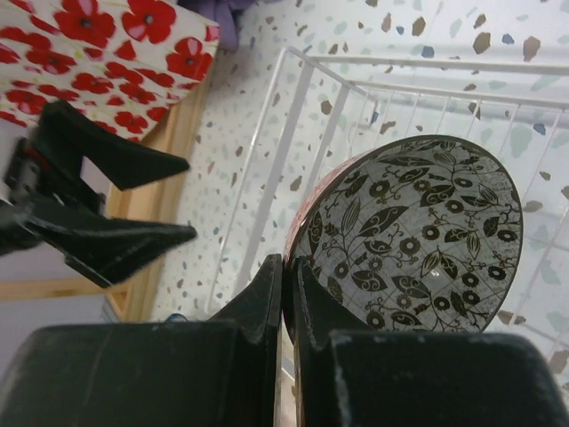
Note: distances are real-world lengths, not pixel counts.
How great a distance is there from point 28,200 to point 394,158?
222 millimetres

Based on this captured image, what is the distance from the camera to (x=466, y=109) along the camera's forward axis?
0.31 meters

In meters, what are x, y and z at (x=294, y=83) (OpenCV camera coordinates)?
(0.004, -0.184, 0.474)

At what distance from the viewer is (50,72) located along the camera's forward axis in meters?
0.52

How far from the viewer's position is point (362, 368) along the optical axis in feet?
0.10

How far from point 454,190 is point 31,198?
25.1 centimetres

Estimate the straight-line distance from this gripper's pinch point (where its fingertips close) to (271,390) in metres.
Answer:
0.09

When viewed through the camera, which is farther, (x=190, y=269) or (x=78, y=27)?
(x=190, y=269)

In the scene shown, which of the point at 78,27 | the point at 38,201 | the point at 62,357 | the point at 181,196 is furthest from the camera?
the point at 181,196

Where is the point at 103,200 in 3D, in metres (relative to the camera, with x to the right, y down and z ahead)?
(-0.181, -0.018, 0.334)

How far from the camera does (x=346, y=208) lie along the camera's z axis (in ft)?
0.55

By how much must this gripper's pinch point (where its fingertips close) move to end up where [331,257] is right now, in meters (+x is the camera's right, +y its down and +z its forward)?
(0.021, 0.001, 0.025)

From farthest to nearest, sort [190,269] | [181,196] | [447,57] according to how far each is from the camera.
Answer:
[181,196] → [190,269] → [447,57]

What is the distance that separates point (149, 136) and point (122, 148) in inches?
18.74

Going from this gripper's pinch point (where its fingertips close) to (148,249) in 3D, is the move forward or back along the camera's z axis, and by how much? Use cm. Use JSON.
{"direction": "forward", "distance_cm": 13.4}

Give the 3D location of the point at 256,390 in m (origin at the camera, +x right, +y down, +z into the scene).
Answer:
(-0.006, 0.027, 0.055)

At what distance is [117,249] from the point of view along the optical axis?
0.27m

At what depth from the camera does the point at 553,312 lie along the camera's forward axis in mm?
259

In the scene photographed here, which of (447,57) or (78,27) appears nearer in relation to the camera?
(447,57)

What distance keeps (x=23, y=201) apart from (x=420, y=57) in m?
0.36

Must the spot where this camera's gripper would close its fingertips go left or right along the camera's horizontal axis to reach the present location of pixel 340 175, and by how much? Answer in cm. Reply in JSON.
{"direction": "right", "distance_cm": 2.0}

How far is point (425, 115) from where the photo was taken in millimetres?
341

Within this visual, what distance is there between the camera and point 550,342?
259 millimetres

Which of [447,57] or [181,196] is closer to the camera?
[447,57]

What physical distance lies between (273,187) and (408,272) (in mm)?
179

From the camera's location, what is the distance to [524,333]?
270mm

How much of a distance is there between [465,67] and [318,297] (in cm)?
31.4
